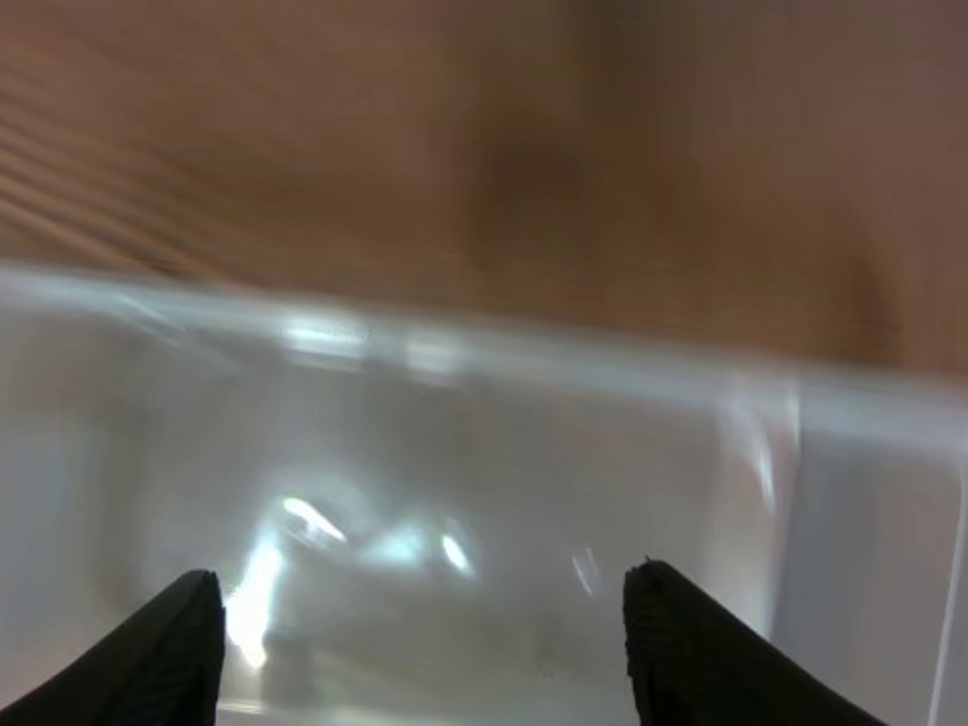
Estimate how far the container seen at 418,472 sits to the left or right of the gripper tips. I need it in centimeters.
1.3 to the left

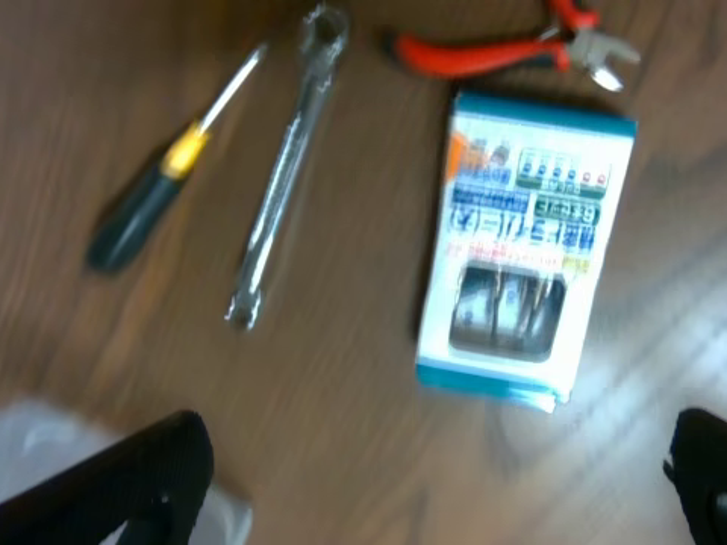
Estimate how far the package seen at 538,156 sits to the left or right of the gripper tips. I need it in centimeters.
4.4 to the right

